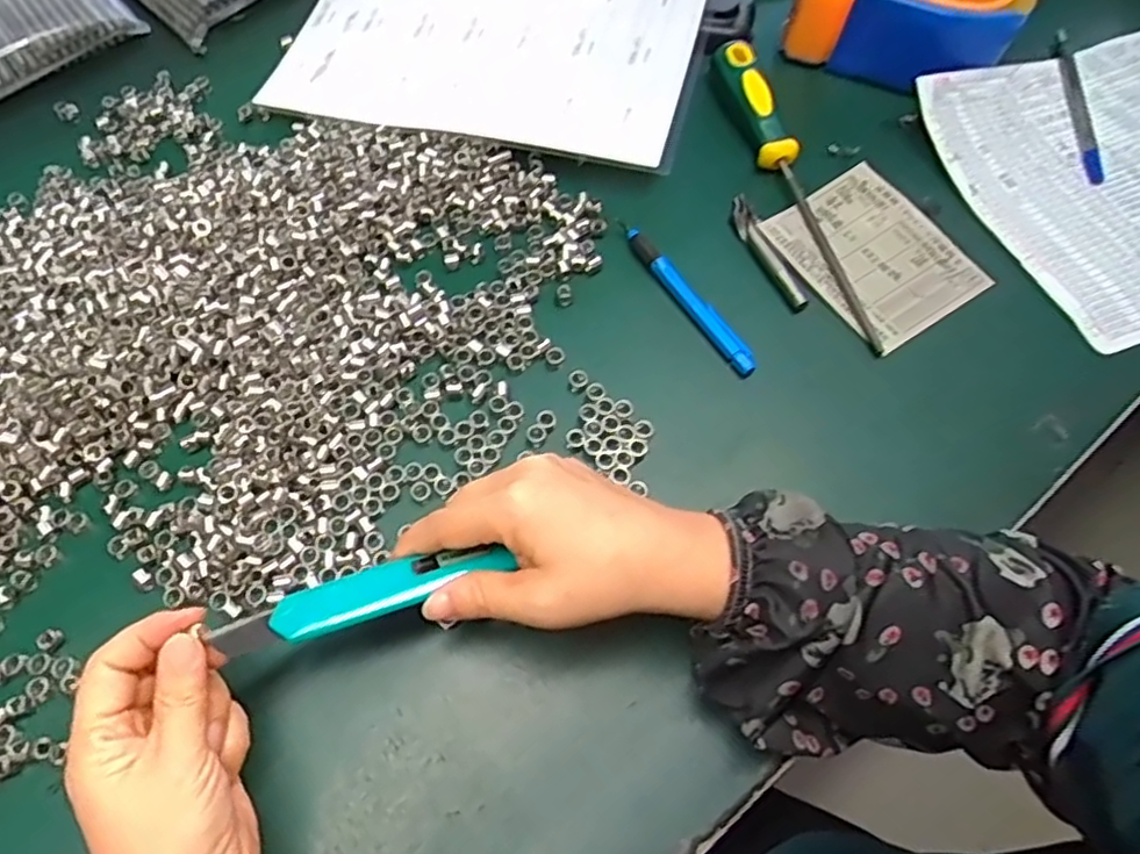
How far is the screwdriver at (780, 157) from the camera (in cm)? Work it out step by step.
Opposite edges: (726, 43), (875, 355)
Physical size across the line of sight ≈ 21.2 cm
Size in the image = √((875 - 726)² + (355 - 43)²) = 346 px
Focal length ≈ 740 px
Depth = focal length × physical size / size in the image = 740 × 21.2 / 346 = 45.3 cm
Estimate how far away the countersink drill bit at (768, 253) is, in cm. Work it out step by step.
Opposite edges: (732, 200), (801, 311)
Physical size across the line of sight ≈ 7.9 cm
Size in the image = √((801 - 732)² + (311 - 200)²) = 131 px
Depth = focal length × physical size / size in the image = 740 × 7.9 / 131 = 44.6 cm
